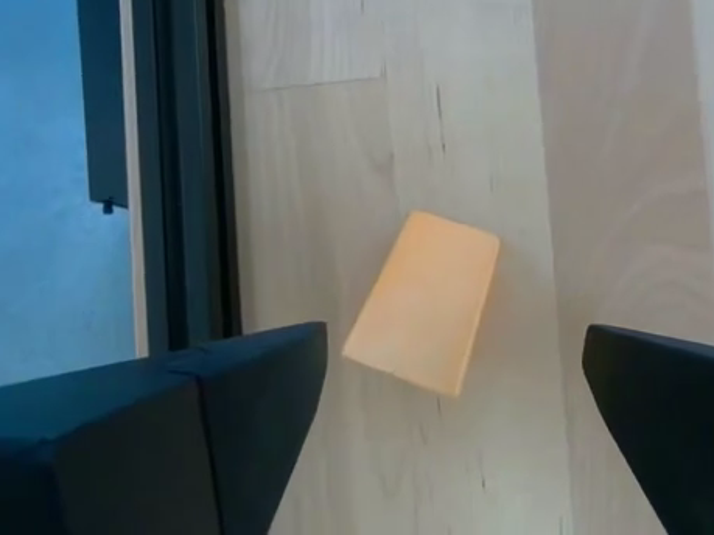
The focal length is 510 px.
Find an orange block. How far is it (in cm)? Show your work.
Pixel: (413, 335)
Edges: (399, 376), (451, 221)
Apparent span = √((451 - 399)² + (376 - 221)²) = 163 px
True span ≈ 5.0 cm
Distance = focal length × true span / apparent span = 510 × 5.0 / 163 = 15.6 cm
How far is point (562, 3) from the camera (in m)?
0.157
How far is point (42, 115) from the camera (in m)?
1.078
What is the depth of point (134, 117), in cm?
15.3
